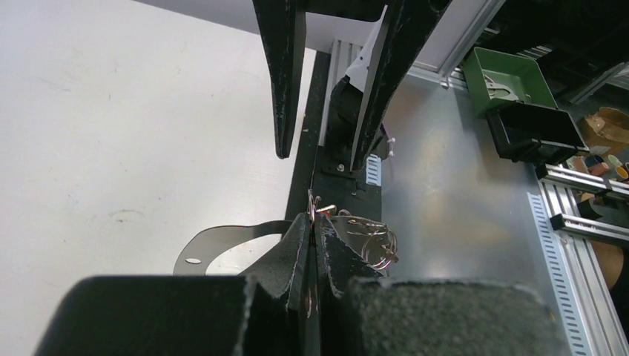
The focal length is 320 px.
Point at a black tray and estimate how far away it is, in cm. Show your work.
Location: (531, 126)
Opposite edges: (534, 163), (540, 106)
Size in pixels = sqrt((540 - 534)^2 + (163 - 106)^2) = 57 px
Physical size ≈ 13.3 cm
Depth = focal length * physical size / size in pixels = 320 * 13.3 / 57 = 74.7 cm
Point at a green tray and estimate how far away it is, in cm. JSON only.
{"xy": [514, 72], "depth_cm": 87.4}
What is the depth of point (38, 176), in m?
0.467
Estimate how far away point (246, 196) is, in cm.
52.7
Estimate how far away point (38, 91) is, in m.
0.537
